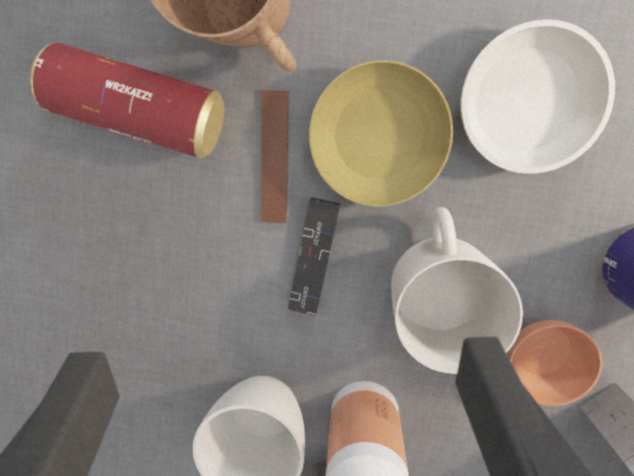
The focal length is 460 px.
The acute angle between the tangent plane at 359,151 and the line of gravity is 90°.
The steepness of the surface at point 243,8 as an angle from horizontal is 0°.
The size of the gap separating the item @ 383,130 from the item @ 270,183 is 0.026m.
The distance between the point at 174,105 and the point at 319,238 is 0.154m.
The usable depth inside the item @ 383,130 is 0.023m.
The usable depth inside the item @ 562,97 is 0.021m.
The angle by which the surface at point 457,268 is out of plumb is 90°.
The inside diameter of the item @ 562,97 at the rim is 0.099m.
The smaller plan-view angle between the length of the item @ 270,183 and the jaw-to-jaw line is 87°.
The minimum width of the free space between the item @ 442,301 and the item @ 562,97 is 0.048m.
